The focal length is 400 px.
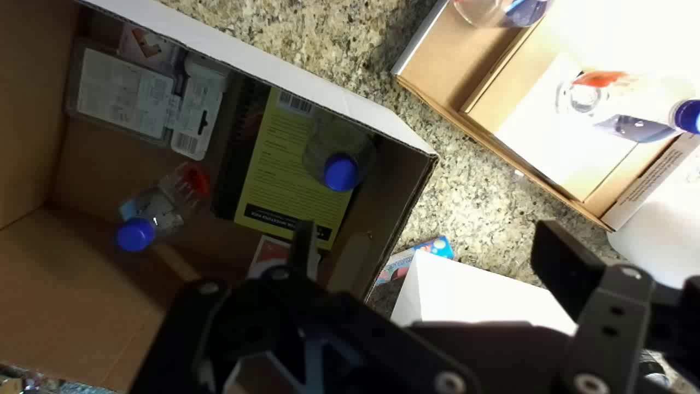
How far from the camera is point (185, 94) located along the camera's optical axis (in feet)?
1.628

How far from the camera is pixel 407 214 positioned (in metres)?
0.318

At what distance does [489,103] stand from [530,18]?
14.6 cm

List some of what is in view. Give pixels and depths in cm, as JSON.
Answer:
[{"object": "yellow notebook", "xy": [273, 175], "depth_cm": 52.4}, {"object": "cardboard tray", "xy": [482, 128], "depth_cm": 53.9}, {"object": "blue cap", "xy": [342, 172], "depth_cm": 33.3}]

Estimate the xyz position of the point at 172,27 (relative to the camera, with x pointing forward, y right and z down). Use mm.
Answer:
(321, -144, -137)

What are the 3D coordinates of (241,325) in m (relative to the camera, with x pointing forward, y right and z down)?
(0.112, -0.031, 0.036)

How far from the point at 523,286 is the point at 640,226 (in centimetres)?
18.1

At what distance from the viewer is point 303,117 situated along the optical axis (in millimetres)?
498

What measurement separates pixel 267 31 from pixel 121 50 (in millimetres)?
165

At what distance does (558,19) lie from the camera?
19.15 inches

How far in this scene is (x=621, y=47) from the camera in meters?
0.525

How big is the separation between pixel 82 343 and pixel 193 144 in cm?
25.4

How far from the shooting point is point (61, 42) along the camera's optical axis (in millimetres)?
448

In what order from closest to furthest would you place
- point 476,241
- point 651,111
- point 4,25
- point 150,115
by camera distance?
point 4,25
point 651,111
point 150,115
point 476,241

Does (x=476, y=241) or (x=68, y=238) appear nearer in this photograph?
(x=68, y=238)

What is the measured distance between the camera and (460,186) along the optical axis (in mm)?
589

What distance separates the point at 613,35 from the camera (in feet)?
1.703

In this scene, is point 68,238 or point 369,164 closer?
point 369,164
